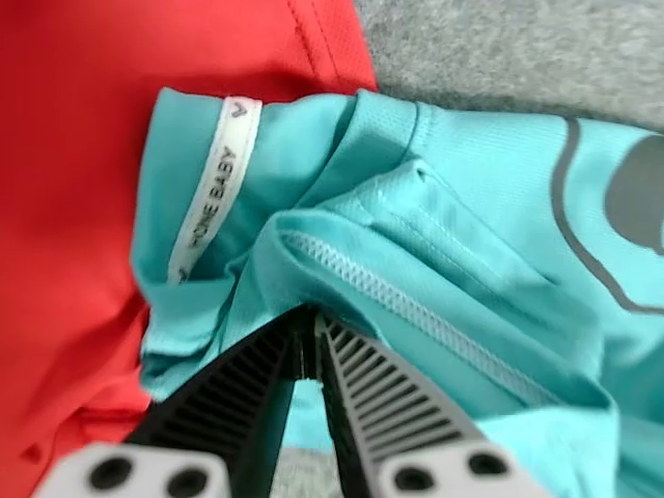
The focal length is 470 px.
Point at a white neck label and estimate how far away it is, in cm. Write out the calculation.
Pixel: (213, 187)
Edges: (185, 281), (247, 98)
Size in the image = √((247 − 185)² + (281 − 98)²) = 193 px
Real size ≈ 5.6 cm
Distance = focal length × real size ÷ size in the image = 470 × 5.6 ÷ 193 = 13.6 cm
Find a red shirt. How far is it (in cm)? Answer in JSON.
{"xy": [73, 156], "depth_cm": 13.4}
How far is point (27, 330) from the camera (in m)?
0.142
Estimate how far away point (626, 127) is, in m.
0.150
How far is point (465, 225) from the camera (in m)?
0.144
